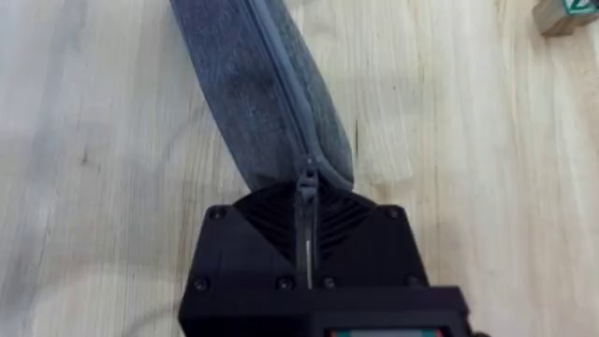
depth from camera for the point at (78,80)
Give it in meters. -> approximately 0.274 meters
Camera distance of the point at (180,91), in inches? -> approximately 11.0 inches
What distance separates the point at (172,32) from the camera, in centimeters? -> approximately 29.0 centimeters
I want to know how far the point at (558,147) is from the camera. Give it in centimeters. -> approximately 29.4 centimeters
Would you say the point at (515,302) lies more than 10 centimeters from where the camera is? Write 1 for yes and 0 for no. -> 1
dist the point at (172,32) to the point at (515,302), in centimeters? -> approximately 35.1 centimeters
